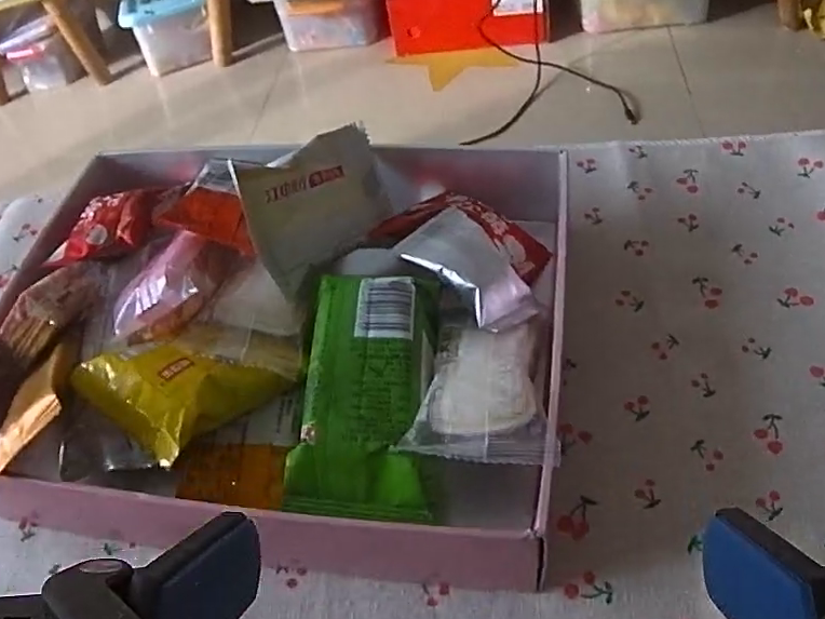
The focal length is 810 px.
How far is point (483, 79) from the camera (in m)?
1.07
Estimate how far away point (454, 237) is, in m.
0.33
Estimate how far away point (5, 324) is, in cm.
30.8
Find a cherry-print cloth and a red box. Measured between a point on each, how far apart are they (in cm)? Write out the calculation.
Cherry-print cloth: pixel (807, 331), depth ~ 34.0 cm
Red box: pixel (435, 14), depth ~ 107.1 cm
Difference across the image ~ 48.8 cm
Depth difference = 107.1 - 34.0 = 73.1 cm
Distance = sqrt(difference across the image**2 + depth difference**2) = sqrt(48.8**2 + 73.1**2) = 87.9 cm
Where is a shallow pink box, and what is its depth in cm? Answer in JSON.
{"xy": [495, 536], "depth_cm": 24.1}
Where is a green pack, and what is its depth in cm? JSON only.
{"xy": [369, 365], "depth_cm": 28.6}
